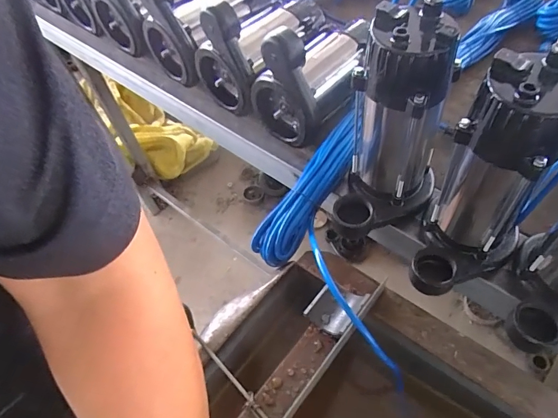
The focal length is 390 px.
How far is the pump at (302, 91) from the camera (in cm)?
60.9
